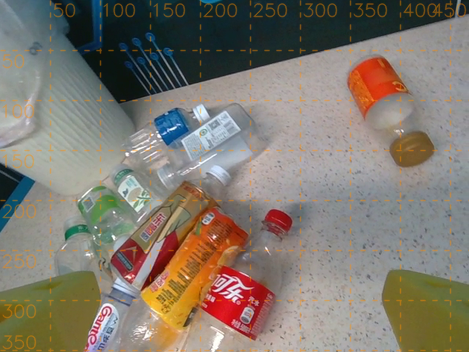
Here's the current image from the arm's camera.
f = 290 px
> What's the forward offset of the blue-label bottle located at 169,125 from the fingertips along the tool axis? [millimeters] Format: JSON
{"result_mm": 399}
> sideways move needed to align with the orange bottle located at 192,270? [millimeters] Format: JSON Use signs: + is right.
{"right_mm": -47}
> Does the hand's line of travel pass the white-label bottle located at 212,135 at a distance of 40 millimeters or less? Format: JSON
{"result": false}
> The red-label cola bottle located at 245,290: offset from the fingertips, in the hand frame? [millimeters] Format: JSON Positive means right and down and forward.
{"right_mm": 7, "down_mm": 134, "forward_mm": 121}
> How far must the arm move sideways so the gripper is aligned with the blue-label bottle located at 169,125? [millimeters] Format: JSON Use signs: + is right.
{"right_mm": -113}
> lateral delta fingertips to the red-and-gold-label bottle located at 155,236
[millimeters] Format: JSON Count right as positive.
{"right_mm": -96}
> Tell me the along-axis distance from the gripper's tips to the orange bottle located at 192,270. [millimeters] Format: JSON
{"result_mm": 157}
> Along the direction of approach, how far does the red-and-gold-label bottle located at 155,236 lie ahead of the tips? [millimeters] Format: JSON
{"result_mm": 202}
